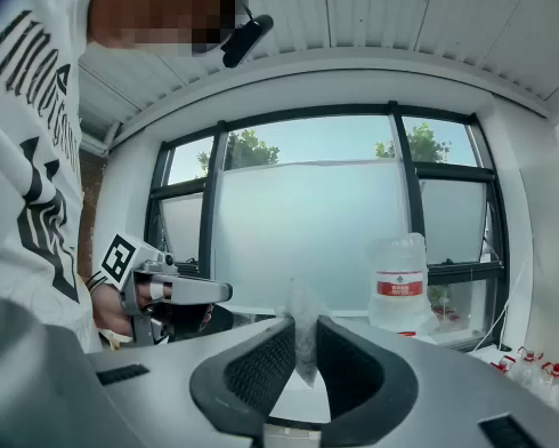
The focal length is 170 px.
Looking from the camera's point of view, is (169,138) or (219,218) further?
(169,138)

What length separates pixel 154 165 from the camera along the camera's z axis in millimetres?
1922

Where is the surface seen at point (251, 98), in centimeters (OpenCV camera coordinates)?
(-29.5, -118.2, 145.9)

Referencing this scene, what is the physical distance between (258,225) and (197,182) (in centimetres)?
79.9

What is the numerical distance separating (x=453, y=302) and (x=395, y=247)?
4.994 ft

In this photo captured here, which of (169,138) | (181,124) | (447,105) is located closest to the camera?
(447,105)

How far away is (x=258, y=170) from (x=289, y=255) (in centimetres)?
80.7

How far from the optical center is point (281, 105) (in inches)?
59.06

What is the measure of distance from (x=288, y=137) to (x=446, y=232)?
1632 mm

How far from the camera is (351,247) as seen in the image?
1196 mm

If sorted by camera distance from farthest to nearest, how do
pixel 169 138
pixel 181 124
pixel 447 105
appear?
pixel 169 138 → pixel 181 124 → pixel 447 105

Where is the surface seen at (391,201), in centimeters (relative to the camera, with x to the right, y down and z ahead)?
(86.1, -18.3, 115.4)

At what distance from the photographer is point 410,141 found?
1.22 metres

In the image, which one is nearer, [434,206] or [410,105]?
[434,206]

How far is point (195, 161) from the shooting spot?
184.8cm

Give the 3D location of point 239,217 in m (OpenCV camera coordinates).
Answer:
(-0.359, -0.056, 1.529)

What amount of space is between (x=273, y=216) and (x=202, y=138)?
4.368ft

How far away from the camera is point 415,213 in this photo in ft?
3.30

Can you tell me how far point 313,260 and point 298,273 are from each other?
0.16m

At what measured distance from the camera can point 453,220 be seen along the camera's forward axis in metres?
1.00

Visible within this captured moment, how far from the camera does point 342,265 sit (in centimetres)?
119.6

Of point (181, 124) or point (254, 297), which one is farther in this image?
point (181, 124)

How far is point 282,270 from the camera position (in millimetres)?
1332
